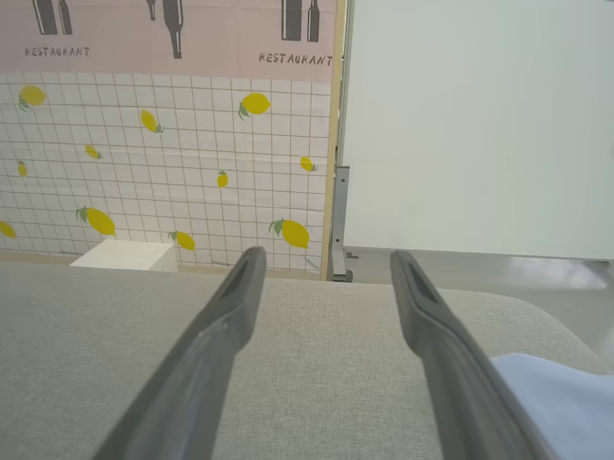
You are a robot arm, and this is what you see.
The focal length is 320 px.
What distance separates the point at x=147, y=211 from the camera?
A: 191cm
B: 94cm
B: 94cm
The point at x=108, y=389 — depth?
A: 27cm
B: 39cm
C: 56cm
D: 18cm
A: 27cm
Which is closer to where the photo was taken from, the point at x=77, y=361 or the point at x=417, y=48?
A: the point at x=77, y=361
B: the point at x=417, y=48
A: the point at x=77, y=361
